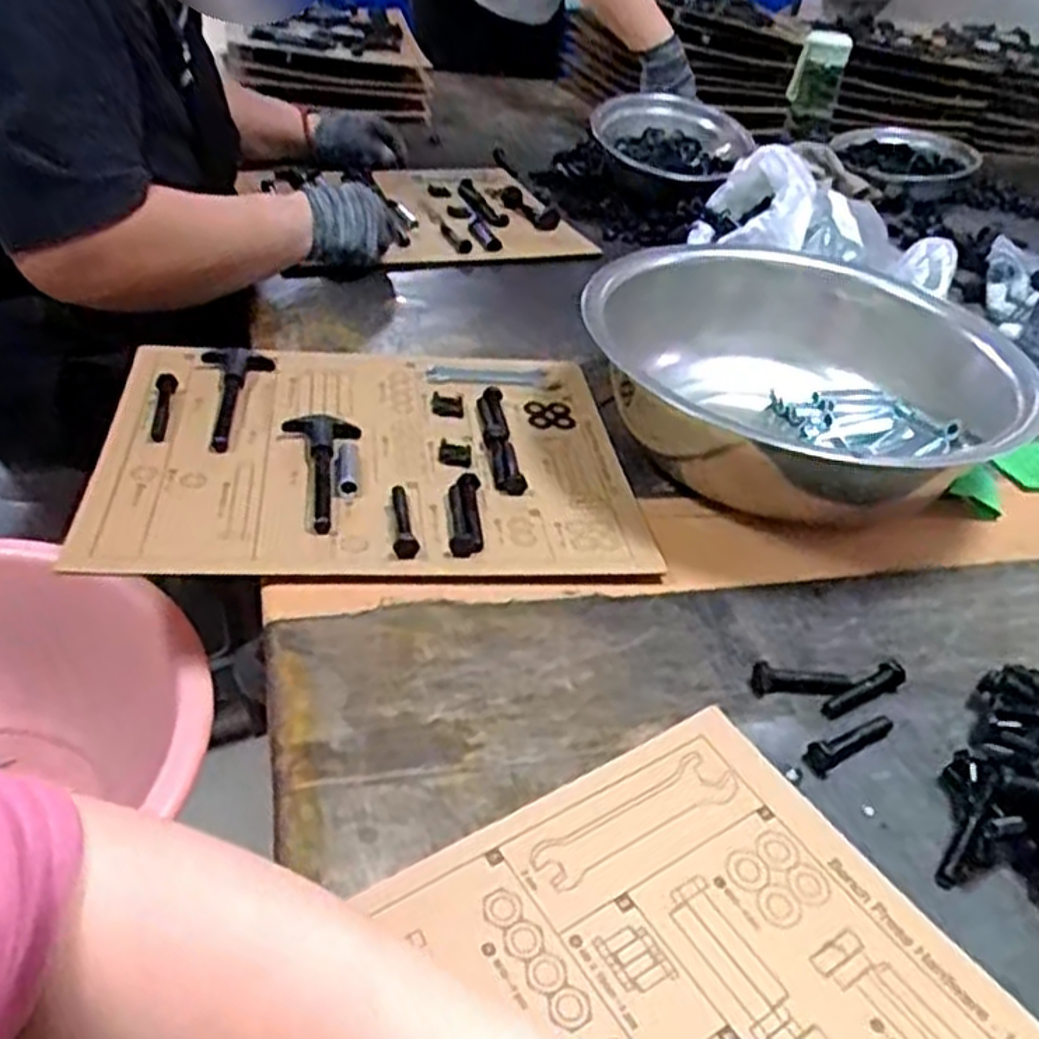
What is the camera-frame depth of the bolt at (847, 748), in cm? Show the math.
Edge pixels: (807, 768), (886, 716)
Physical span parallel to the image plane: about 5.3 cm
Apparent span = sqrt((886 - 807)^2 + (768 - 716)^2) = 95 px
Focal length: about 950 px
Depth = focal length * physical span / apparent span = 950 * 5.3 / 95 = 53.0 cm
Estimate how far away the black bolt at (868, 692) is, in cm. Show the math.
Edge pixels: (827, 718), (903, 667)
Physical span parallel to the image plane: about 5.5 cm
Apparent span = sqrt((903 - 827)^2 + (718 - 667)^2) = 92 px
Depth = focal length * physical span / apparent span = 950 * 5.5 / 92 = 56.8 cm
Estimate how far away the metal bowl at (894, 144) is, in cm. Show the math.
Edge pixels: (829, 144), (980, 166)
Physical span parallel to the image plane: about 24.3 cm
Apparent span = sqrt((980 - 829)^2 + (166 - 144)^2) = 153 px
Depth = focal length * physical span / apparent span = 950 * 24.3 / 153 = 150.9 cm
